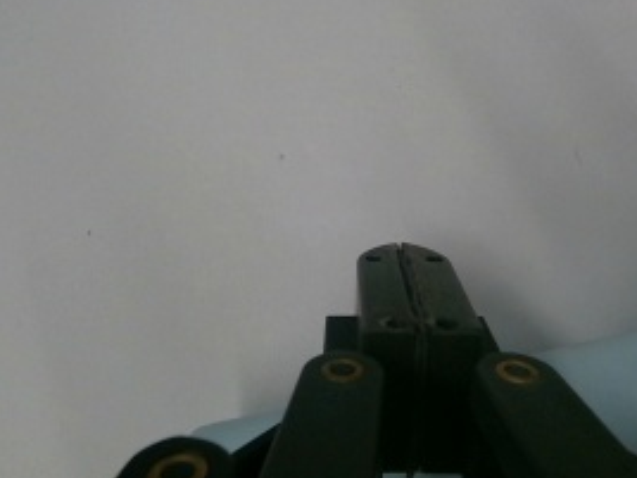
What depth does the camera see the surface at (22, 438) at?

Approx. 0.141 m.

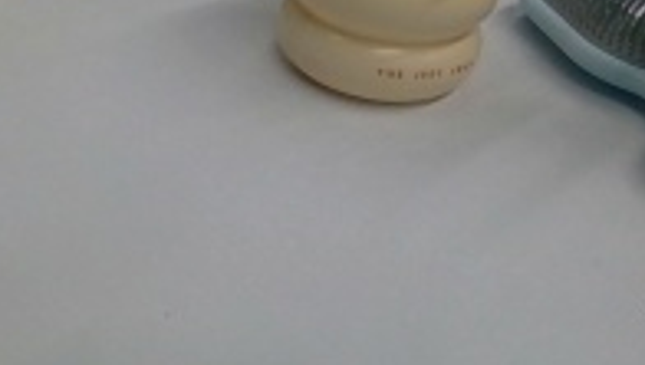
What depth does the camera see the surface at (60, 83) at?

Approx. 0.320 m.

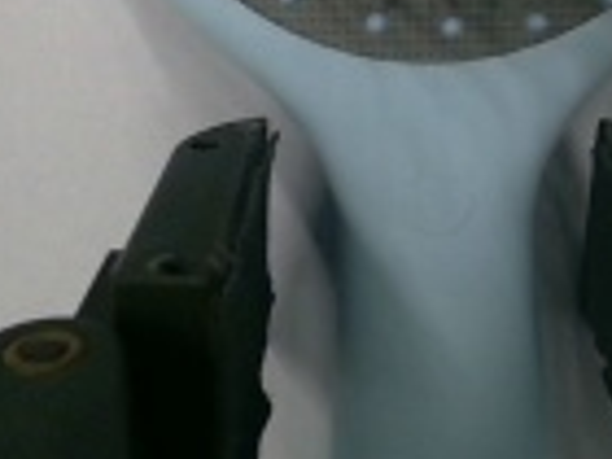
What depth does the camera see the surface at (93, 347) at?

Approx. 0.068 m.

